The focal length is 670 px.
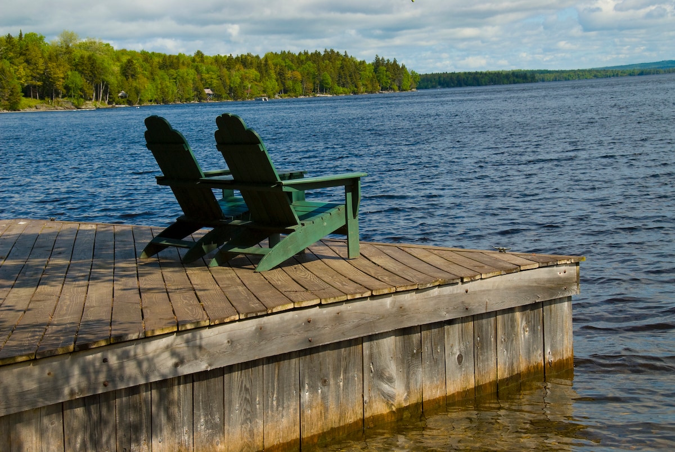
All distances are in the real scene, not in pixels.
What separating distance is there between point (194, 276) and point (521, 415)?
2656mm

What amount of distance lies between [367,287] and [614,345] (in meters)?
3.57

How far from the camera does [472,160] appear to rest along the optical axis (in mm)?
25281

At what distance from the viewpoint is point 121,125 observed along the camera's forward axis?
66.4 m

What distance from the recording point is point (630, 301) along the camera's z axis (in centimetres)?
815

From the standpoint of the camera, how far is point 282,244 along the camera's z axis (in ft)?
16.7

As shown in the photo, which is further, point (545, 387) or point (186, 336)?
point (545, 387)

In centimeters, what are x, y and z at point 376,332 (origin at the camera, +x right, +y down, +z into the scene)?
(26, 71, 445)

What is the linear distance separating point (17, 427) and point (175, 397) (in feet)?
2.73

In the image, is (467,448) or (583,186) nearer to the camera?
(467,448)

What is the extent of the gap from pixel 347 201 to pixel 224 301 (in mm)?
1555

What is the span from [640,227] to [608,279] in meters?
3.79

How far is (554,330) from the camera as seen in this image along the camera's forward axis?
5.33 m

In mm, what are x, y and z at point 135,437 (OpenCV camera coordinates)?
(-1144, 1196, 3795)

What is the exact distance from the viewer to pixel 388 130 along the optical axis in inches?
1829

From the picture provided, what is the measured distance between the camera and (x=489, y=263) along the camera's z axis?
16.9ft

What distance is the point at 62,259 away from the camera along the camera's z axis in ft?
19.0

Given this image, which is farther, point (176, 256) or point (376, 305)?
point (176, 256)

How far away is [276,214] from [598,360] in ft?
11.4

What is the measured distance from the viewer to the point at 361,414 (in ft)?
14.9

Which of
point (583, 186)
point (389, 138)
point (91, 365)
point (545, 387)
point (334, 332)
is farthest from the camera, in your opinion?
point (389, 138)

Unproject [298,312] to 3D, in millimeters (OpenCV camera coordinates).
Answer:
(-240, 540, 4184)

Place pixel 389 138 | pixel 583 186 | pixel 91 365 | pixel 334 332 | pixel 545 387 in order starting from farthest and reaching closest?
pixel 389 138, pixel 583 186, pixel 545 387, pixel 334 332, pixel 91 365
